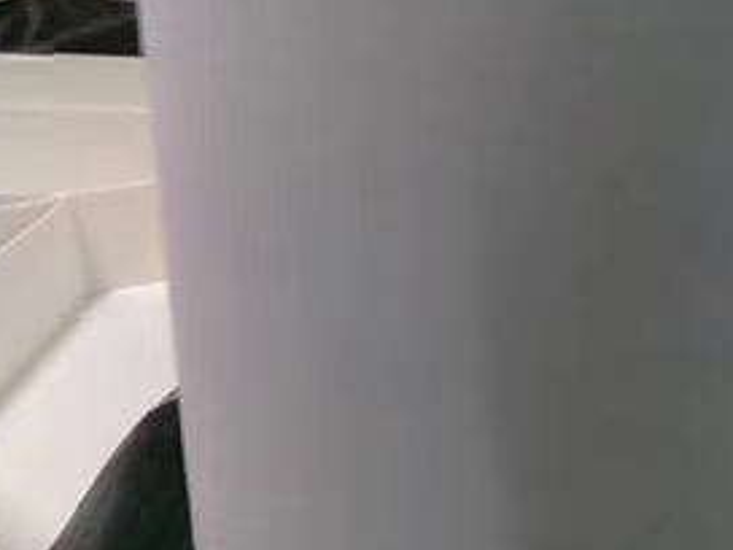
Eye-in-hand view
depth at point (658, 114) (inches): 1.8
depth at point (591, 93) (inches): 1.8
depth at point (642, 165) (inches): 1.8
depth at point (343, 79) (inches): 1.9
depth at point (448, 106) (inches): 1.8
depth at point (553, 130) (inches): 1.8
